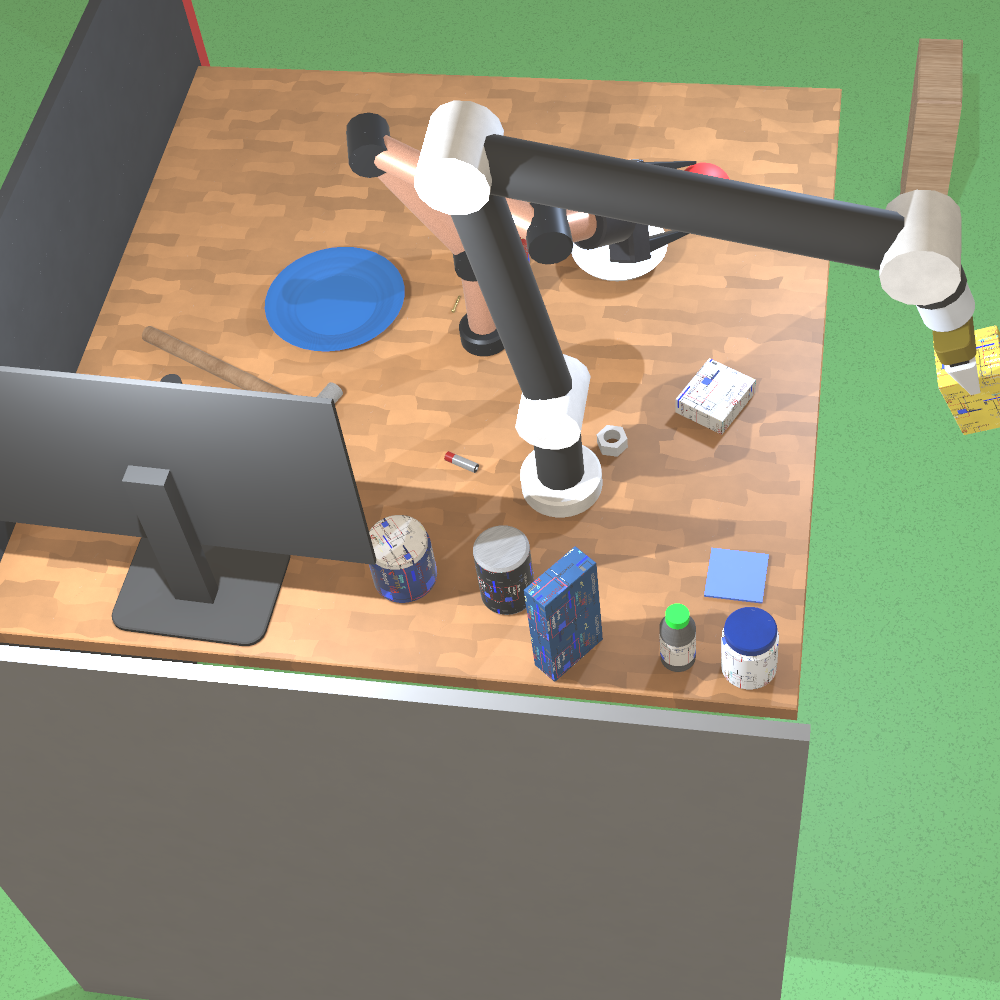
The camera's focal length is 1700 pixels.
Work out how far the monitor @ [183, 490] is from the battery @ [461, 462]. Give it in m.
0.44 metres.
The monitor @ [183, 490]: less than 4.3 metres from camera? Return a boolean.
True
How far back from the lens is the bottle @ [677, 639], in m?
2.14 metres.
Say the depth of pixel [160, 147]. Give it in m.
2.87 metres.
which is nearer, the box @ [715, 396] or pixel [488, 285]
Pixel [488, 285].
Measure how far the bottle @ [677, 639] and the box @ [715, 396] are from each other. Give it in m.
0.44 metres.
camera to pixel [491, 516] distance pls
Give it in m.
2.37 metres.
